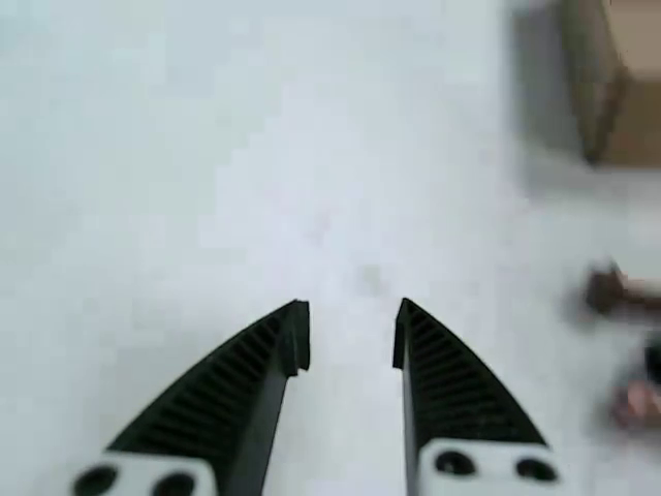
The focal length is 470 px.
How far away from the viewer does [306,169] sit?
26.1 cm

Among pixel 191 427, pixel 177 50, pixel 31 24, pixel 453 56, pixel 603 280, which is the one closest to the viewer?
pixel 191 427

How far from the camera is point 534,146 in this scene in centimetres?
24.6

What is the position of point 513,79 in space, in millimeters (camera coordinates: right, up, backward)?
(107, 98, -275)

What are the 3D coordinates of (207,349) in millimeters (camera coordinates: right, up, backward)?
(-56, -46, -210)

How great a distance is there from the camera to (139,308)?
227 millimetres

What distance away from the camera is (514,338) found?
19.3 cm

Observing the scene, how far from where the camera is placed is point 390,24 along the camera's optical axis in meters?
0.321

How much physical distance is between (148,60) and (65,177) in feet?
0.367

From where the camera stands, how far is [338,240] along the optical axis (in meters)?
0.232

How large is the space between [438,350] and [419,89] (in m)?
0.215

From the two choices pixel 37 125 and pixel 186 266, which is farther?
pixel 37 125

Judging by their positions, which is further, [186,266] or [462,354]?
[186,266]

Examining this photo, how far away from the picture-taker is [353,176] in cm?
25.3

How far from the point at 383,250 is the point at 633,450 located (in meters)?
0.123

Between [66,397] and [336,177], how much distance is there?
0.166m

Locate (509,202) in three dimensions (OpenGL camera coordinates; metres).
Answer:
(0.088, 0.022, -0.229)

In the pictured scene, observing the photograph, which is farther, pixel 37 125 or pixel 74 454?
pixel 37 125

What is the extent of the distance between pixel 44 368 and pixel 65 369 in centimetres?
1.1

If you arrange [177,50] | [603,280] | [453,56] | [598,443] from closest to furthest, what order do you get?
[598,443]
[603,280]
[453,56]
[177,50]

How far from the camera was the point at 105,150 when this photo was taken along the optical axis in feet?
0.968

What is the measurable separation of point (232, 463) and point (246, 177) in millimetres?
204

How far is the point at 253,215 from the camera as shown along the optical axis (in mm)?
249
